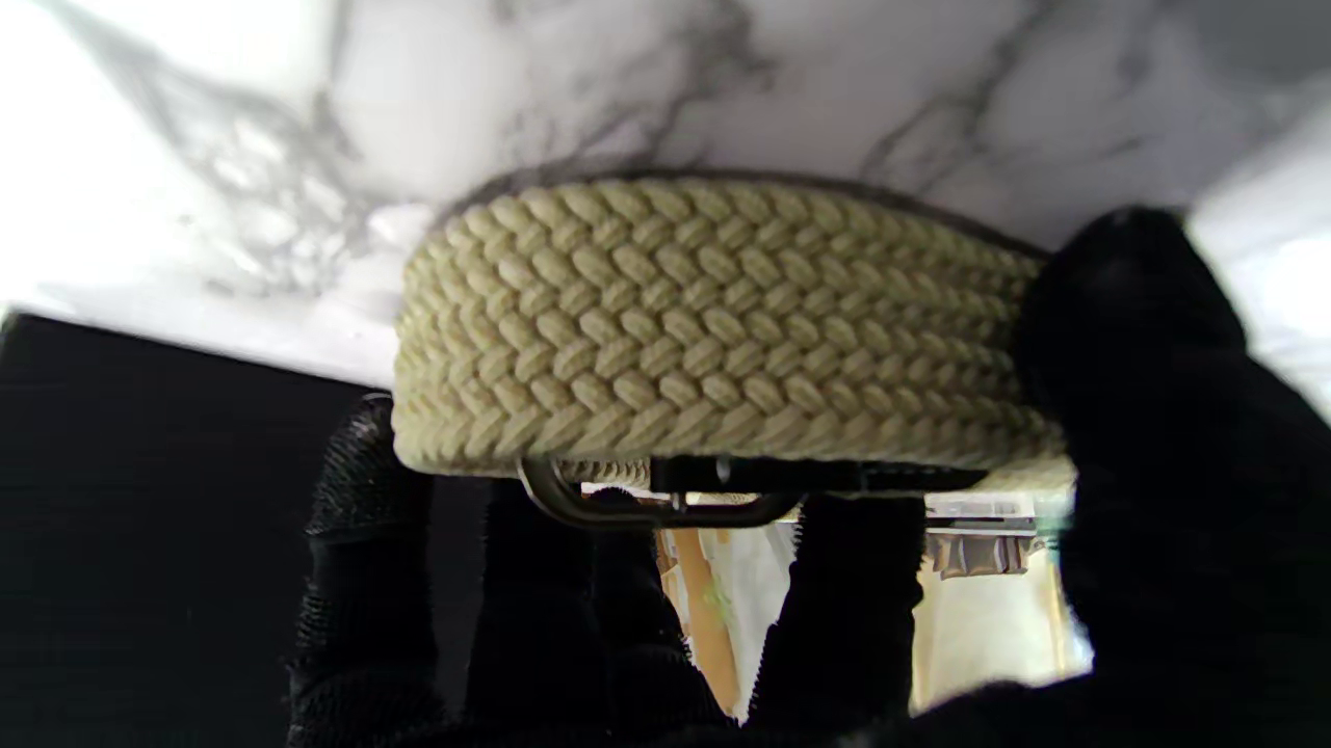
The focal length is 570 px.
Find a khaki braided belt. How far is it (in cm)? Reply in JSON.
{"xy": [653, 318], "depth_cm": 6.3}
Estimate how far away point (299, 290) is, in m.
0.11
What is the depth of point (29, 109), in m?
0.06
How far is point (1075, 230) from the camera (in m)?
0.08
